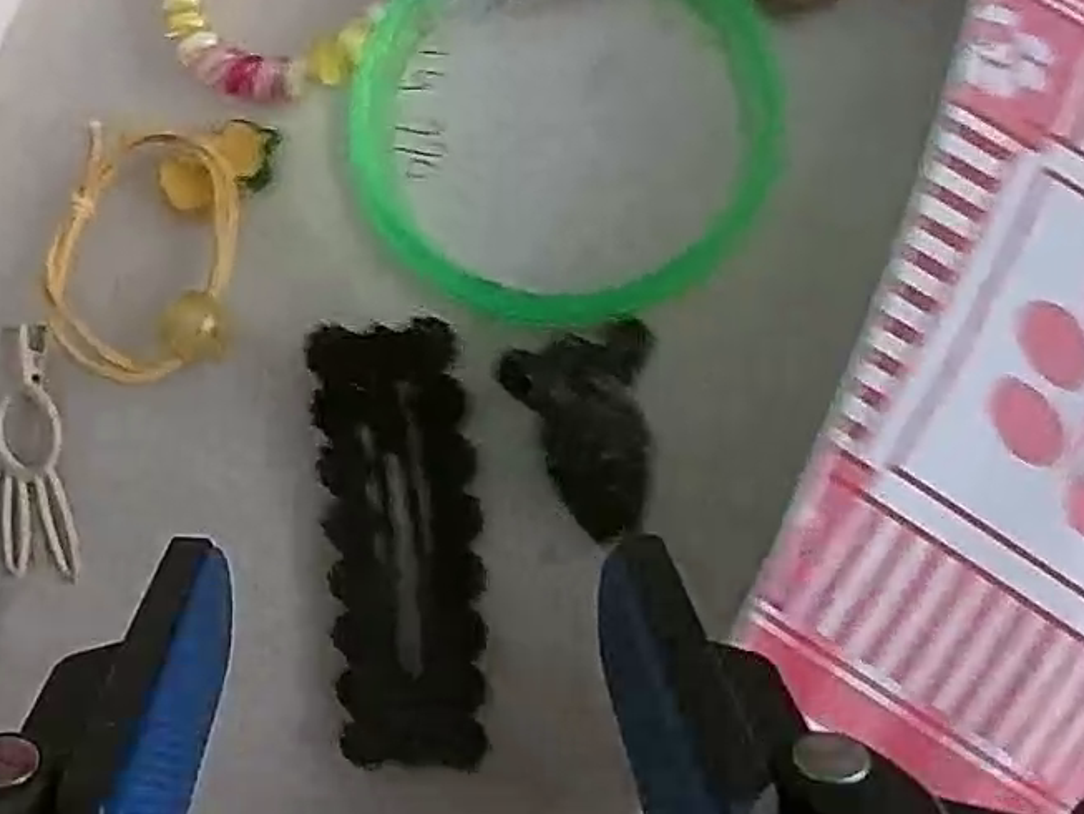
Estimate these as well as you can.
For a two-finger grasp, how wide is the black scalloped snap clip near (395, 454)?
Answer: 2.7cm
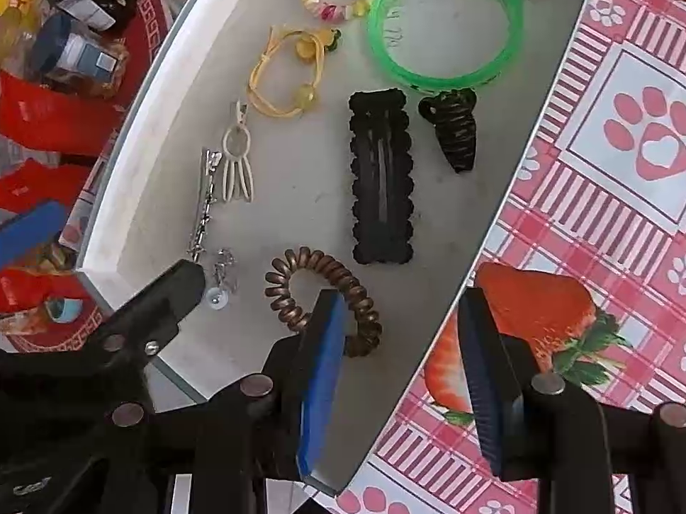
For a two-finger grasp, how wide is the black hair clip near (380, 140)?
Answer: 2.6cm
